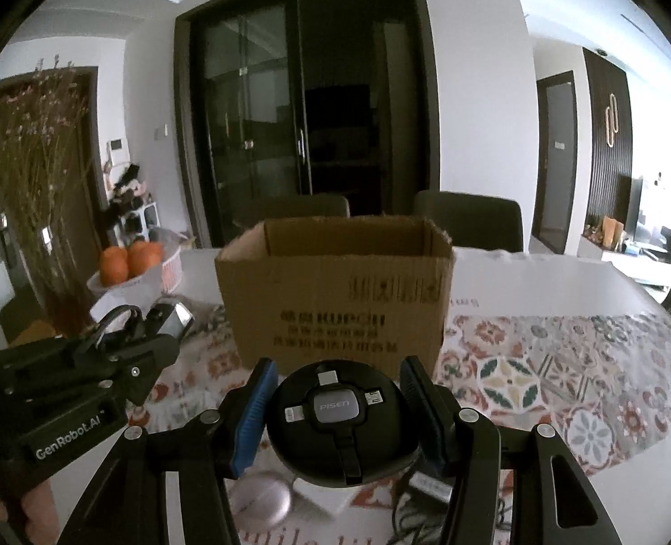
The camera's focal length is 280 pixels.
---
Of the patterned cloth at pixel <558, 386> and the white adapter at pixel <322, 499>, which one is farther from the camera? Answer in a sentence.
The patterned cloth is farther.

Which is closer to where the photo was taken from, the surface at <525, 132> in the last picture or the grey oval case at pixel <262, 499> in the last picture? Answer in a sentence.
It looks like the grey oval case at pixel <262, 499> in the last picture is nearer.

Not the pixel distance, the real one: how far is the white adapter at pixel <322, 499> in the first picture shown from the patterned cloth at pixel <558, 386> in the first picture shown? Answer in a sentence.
The distance is about 30 cm.

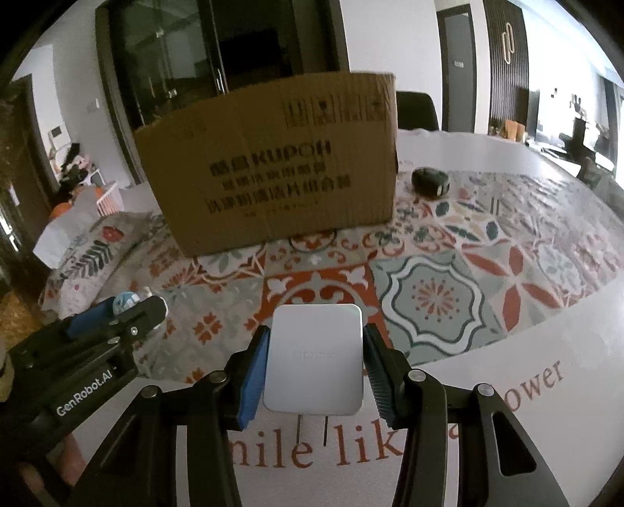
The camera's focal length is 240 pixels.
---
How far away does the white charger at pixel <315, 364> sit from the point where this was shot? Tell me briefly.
Maybe 10 cm.

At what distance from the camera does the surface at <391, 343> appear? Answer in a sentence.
I'd estimate 15 cm.

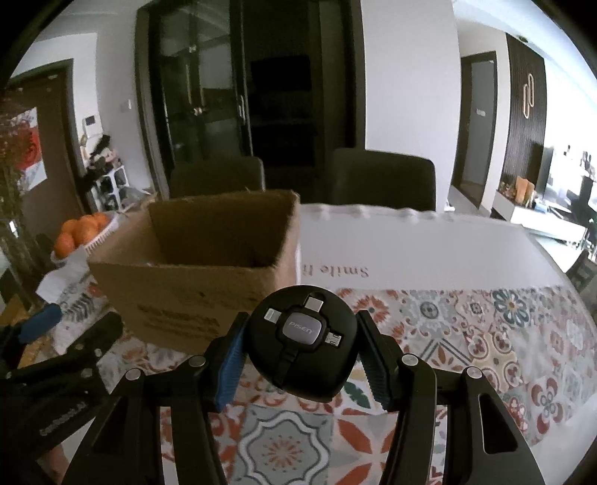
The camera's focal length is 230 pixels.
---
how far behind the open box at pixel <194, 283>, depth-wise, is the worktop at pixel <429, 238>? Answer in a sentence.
My estimate is 28 cm.

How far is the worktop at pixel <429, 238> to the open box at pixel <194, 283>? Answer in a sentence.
That's roughly 46 cm.

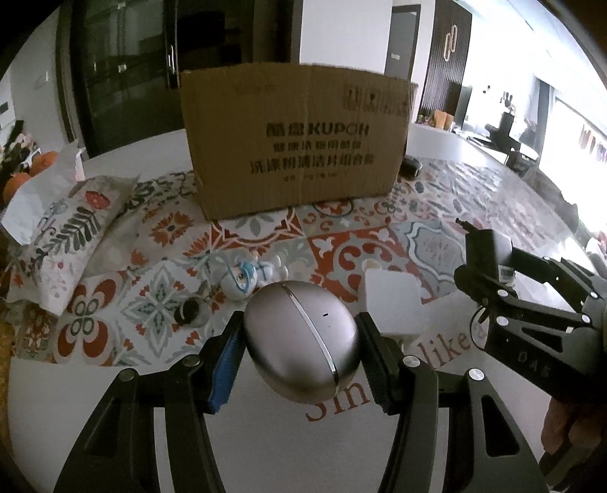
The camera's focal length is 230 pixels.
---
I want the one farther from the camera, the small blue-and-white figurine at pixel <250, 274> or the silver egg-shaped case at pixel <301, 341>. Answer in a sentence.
The small blue-and-white figurine lies farther out.

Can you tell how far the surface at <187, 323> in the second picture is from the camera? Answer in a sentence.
It's 18 cm away.

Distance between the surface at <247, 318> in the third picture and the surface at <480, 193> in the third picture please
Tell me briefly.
326 cm or so.

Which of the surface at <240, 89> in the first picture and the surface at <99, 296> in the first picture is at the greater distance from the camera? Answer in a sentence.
The surface at <240, 89> in the first picture is farther.

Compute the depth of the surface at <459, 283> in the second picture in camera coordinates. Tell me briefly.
18 cm.

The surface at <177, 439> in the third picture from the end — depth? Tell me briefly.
About 11 cm.

